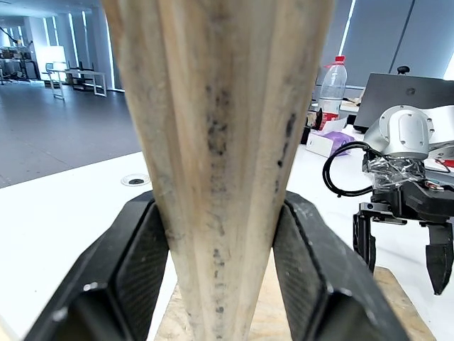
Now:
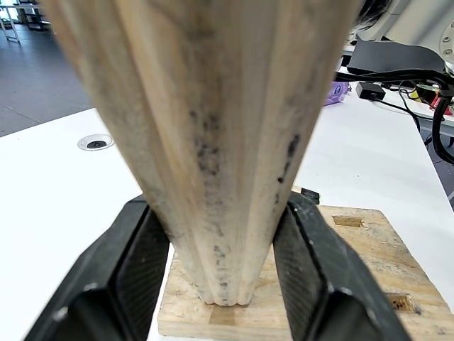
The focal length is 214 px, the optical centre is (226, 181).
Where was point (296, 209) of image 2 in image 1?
on the gripper
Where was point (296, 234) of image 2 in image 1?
on the gripper
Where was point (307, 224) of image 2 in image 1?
on the gripper
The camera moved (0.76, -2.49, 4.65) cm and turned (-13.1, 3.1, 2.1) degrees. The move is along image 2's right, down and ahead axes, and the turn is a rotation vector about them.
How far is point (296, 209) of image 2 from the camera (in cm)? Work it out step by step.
Same point in image 1: it moves with the camera, so can't triangulate
Depth by eye ≈ 6.8 cm
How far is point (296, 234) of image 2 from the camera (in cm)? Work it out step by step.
Same point in image 1: it moves with the camera, so can't triangulate
Depth by eye ≈ 6.5 cm
